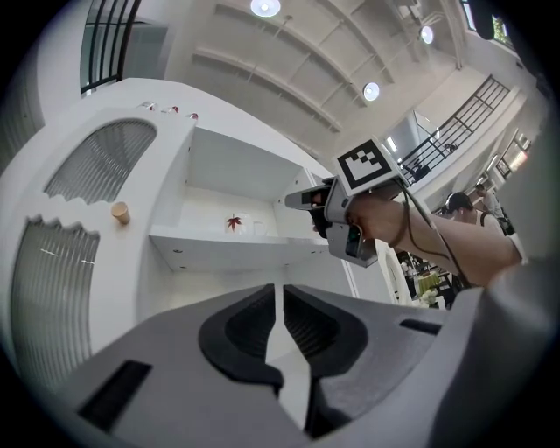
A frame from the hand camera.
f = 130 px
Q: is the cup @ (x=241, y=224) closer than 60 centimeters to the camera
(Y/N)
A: Y
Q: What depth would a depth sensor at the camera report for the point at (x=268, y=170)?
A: About 47.5 centimeters
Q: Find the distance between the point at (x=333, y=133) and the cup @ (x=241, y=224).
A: About 615.7 centimeters
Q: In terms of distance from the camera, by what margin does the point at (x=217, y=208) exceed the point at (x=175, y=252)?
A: About 28.0 centimeters
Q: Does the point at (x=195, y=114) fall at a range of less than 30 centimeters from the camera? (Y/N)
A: N
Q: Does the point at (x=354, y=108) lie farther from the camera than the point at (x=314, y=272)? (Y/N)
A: Y
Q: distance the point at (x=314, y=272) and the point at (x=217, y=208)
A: About 40.8 centimeters
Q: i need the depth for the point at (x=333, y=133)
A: About 466.0 centimeters
